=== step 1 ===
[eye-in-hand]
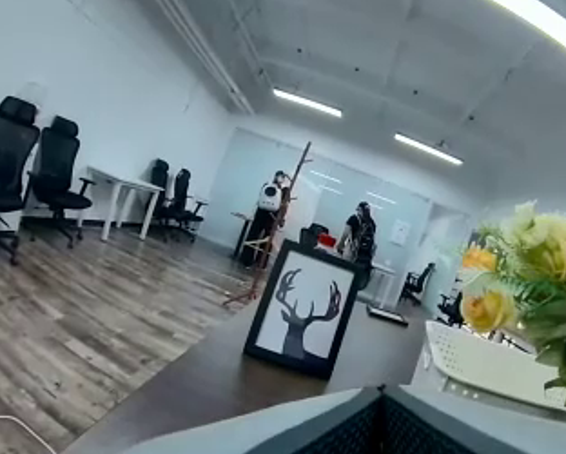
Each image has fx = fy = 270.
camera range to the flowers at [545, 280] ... 0.14 m.
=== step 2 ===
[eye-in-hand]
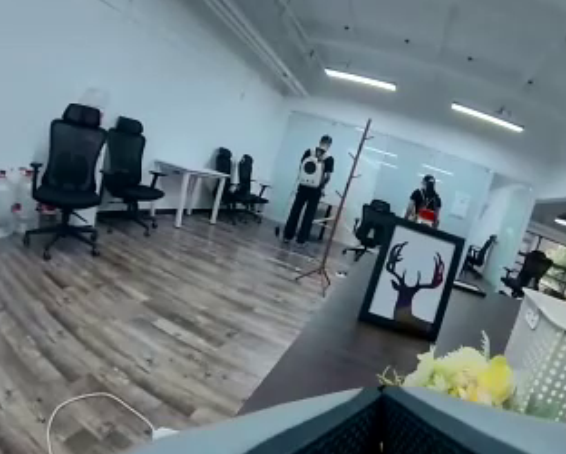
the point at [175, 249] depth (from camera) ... 2.94 m.
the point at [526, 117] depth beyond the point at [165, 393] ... 2.33 m.
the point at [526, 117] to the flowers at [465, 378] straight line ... 5.63 m.
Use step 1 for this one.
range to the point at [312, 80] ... 4.80 m.
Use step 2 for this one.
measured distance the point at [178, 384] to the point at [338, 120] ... 5.11 m.
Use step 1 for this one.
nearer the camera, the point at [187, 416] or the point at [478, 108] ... The point at [187, 416].
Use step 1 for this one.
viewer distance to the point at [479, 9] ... 1.97 m.
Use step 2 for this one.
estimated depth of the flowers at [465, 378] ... 0.17 m.
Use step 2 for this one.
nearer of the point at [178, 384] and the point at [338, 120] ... The point at [178, 384].
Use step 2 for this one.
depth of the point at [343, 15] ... 3.74 m.
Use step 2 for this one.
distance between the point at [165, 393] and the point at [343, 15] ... 4.97 m.
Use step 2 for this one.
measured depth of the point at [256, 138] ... 5.32 m.
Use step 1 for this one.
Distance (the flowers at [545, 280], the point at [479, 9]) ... 3.44 m.
